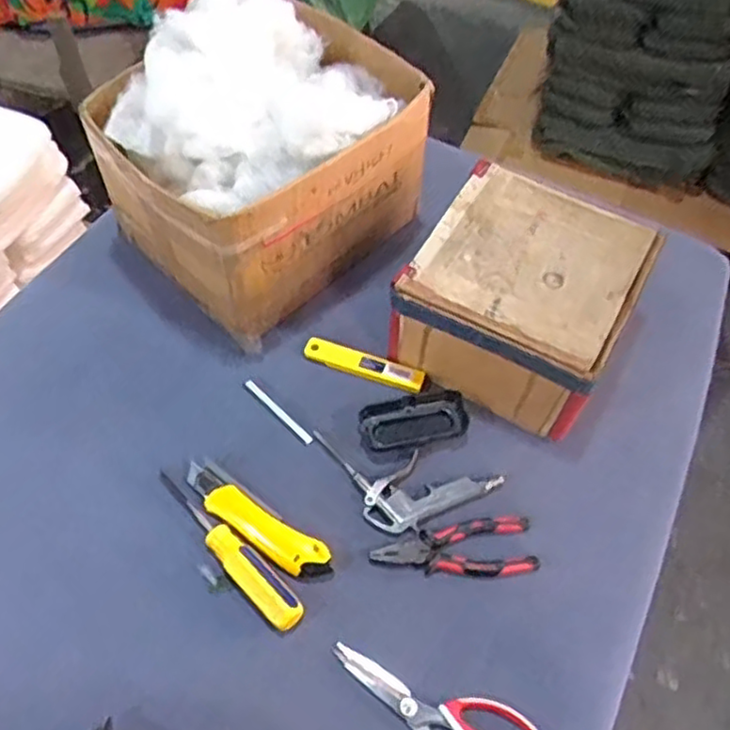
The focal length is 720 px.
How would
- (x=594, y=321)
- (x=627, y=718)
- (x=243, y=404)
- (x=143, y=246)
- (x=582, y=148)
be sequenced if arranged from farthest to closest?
(x=582, y=148)
(x=627, y=718)
(x=143, y=246)
(x=243, y=404)
(x=594, y=321)

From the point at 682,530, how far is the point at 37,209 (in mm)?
1477

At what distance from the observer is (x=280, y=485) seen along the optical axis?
70.7cm

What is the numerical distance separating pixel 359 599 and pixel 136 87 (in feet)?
1.796

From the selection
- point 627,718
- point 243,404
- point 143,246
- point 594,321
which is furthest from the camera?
point 627,718

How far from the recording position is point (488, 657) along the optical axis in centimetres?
64.7

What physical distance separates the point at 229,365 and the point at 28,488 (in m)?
0.234

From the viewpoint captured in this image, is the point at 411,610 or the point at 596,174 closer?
the point at 411,610

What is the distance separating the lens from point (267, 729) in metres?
0.602

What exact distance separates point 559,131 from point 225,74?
137.5cm

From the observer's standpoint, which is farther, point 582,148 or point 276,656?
point 582,148

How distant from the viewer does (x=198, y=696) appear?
608 mm

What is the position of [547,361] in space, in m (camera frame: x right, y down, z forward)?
(0.168, -0.003, 0.661)

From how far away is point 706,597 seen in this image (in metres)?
1.451

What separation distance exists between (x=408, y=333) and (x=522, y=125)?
1467 millimetres

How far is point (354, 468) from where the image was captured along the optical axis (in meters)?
0.724

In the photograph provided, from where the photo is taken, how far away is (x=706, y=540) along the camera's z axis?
1495mm

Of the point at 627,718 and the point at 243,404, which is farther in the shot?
the point at 627,718

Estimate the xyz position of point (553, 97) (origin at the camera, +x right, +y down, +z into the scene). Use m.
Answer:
(0.471, -0.668, 1.794)

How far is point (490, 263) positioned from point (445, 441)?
18.6 cm

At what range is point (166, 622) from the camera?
0.636m

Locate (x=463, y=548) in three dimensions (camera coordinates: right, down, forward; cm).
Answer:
(9.3, 17.5, 68.2)

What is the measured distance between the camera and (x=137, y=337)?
826 millimetres
